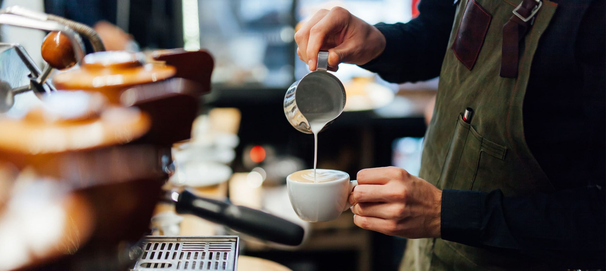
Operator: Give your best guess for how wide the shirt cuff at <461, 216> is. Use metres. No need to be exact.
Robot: 0.08 metres
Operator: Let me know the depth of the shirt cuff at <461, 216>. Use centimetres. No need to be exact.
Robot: 87 centimetres
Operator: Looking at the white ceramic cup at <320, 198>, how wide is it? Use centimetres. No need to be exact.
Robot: 9 centimetres
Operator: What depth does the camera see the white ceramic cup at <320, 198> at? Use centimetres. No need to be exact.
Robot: 87 centimetres
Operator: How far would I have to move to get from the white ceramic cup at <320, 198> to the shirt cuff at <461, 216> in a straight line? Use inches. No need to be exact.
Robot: 8 inches
